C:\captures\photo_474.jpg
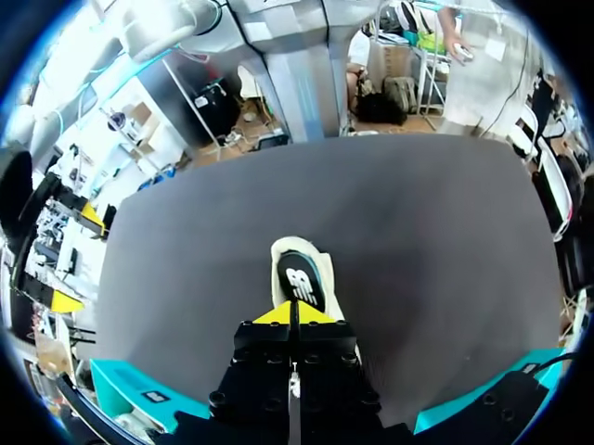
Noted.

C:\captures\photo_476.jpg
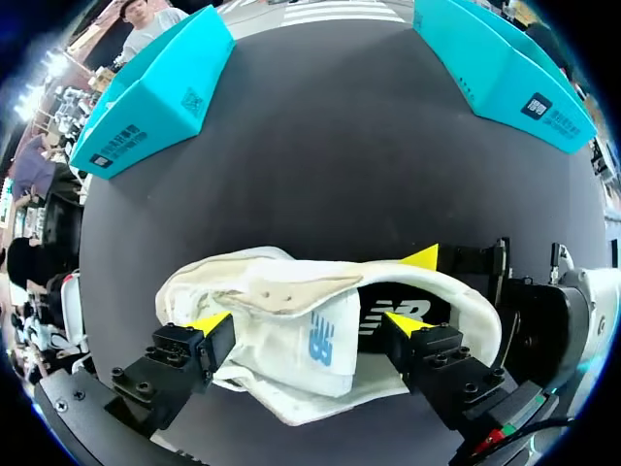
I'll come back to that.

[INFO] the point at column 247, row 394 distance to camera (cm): 19.1
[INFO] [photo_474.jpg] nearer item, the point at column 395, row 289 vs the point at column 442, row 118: point at column 395, row 289
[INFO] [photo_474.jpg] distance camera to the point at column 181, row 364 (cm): 30.5
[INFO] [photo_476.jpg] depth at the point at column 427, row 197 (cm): 18.4
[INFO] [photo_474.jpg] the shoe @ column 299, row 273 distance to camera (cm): 25.8
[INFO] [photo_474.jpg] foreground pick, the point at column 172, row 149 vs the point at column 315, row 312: point at column 315, row 312
